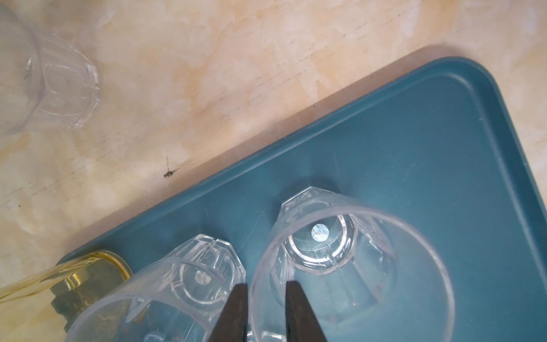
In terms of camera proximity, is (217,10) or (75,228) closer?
(217,10)

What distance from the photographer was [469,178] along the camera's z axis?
177mm

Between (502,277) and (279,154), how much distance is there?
0.636ft

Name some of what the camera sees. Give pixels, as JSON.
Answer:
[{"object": "amber glass", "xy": [89, 280]}, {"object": "clear glass", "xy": [318, 236]}]

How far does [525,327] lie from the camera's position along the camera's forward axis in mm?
192

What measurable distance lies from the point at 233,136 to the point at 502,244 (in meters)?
0.220

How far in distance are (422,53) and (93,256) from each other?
0.292 m

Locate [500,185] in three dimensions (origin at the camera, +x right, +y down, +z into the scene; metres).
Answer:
(0.168, 0.010, 0.178)

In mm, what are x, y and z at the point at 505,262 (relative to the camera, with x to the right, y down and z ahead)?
(178, 66, 185)

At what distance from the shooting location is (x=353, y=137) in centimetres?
17.4

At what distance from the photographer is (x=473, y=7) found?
0.165 meters

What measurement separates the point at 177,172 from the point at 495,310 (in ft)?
0.895

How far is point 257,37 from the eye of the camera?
169 millimetres

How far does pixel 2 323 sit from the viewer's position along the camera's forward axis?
20.4cm

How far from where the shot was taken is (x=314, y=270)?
18.7 centimetres

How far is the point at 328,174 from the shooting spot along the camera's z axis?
0.178 metres
